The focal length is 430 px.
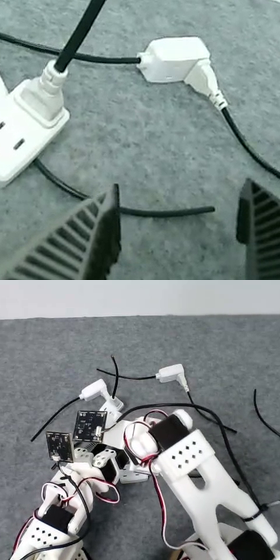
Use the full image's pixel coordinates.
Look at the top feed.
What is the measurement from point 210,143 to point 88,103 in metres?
0.090

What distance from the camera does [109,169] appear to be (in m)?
0.250

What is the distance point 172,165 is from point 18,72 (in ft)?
0.366

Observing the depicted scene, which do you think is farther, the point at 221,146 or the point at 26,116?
the point at 221,146

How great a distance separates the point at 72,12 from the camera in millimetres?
338

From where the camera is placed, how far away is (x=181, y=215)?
0.245m

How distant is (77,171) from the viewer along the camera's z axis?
240mm

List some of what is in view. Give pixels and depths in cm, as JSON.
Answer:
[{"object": "white outlet blocks", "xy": [6, 143], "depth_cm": 20.5}]

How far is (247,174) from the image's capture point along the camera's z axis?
0.294m

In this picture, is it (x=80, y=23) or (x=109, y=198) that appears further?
(x=80, y=23)

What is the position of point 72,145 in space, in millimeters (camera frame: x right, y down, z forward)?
(-39, 3, 251)

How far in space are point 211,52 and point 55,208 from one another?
226 millimetres

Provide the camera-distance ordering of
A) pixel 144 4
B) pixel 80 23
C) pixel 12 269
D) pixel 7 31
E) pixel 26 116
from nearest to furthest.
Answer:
1. pixel 12 269
2. pixel 80 23
3. pixel 26 116
4. pixel 7 31
5. pixel 144 4

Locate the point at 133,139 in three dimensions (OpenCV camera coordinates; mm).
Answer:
(-4, -1, 273)

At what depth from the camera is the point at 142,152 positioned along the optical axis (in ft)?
0.882

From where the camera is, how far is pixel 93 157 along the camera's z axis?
25.1 cm

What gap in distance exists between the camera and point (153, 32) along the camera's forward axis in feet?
1.196

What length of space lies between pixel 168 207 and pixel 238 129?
0.320ft
